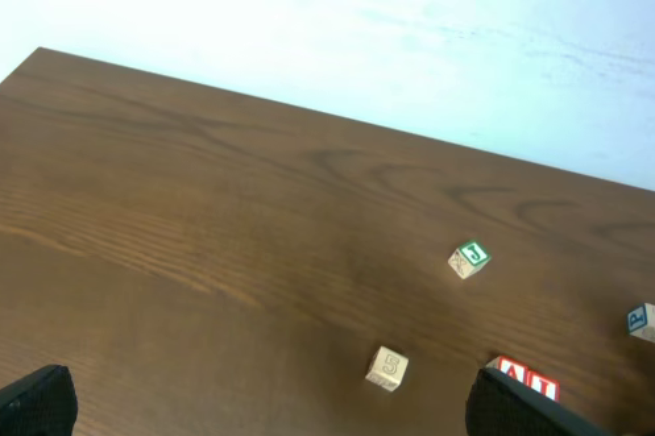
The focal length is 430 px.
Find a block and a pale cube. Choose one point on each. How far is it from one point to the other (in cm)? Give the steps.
Block: pixel (653, 327), depth ~ 46.6 cm
Pale cube: pixel (471, 257), depth ~ 50.2 cm
Offset across the image ~ 19.9 cm
Depth offset = 50.2 - 46.6 = 3.6 cm
Straight-line distance = sqrt(offset across the image**2 + depth offset**2) = sqrt(19.9**2 + 3.6**2) = 20.2 cm
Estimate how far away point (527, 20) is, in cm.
52.9
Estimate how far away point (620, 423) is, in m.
0.433
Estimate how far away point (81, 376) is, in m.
0.434
